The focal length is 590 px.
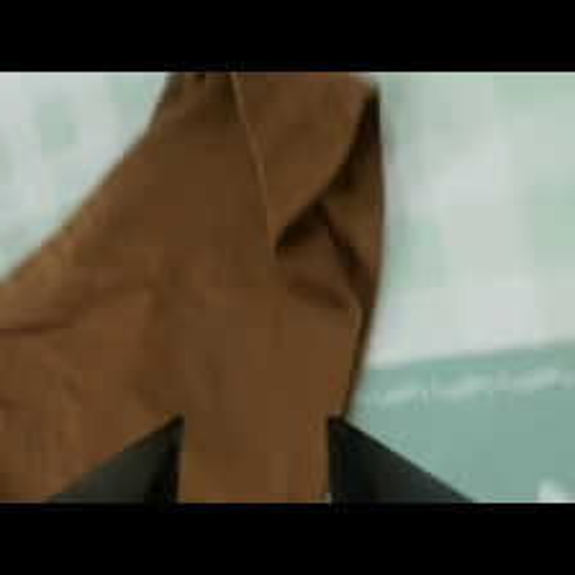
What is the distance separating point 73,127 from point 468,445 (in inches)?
13.54

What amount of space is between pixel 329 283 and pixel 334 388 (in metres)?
0.06

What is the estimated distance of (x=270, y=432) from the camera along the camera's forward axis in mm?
372

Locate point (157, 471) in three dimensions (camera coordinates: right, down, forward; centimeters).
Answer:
(-2.4, 4.0, 15.5)

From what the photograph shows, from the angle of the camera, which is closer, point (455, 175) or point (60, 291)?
point (455, 175)

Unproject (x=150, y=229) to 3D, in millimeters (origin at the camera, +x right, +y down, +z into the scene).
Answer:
(-66, -60, 391)

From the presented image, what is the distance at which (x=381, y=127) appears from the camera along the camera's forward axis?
32.1cm

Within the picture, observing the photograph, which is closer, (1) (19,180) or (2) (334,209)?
(2) (334,209)

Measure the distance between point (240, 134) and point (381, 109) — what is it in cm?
8.5

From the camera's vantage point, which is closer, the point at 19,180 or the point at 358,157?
the point at 358,157

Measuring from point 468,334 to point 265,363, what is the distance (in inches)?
4.77

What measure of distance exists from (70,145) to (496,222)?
304 millimetres

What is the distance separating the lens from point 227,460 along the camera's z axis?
0.38 m

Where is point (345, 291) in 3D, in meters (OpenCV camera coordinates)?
(0.055, -0.016, 0.341)

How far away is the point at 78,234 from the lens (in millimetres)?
418

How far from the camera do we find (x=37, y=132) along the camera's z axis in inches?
17.79

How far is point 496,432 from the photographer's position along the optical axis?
31.3 cm

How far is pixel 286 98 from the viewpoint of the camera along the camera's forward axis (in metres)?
0.32

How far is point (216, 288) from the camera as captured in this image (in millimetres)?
376

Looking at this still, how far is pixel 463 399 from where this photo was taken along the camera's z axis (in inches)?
12.56

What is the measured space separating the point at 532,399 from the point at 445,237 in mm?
94
